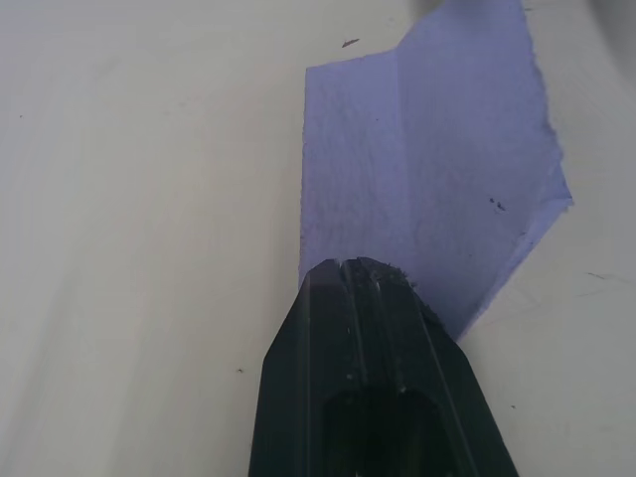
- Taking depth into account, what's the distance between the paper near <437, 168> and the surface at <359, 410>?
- roughly 7.1 centimeters
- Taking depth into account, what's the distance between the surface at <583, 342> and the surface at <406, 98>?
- roughly 8.2 centimeters
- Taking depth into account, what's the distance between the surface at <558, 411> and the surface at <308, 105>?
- roughly 11.3 centimeters
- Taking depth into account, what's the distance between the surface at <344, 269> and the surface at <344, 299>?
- roughly 1.1 centimeters
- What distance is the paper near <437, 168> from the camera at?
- It's 10.5 centimeters away.
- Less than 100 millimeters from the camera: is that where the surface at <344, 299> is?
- yes
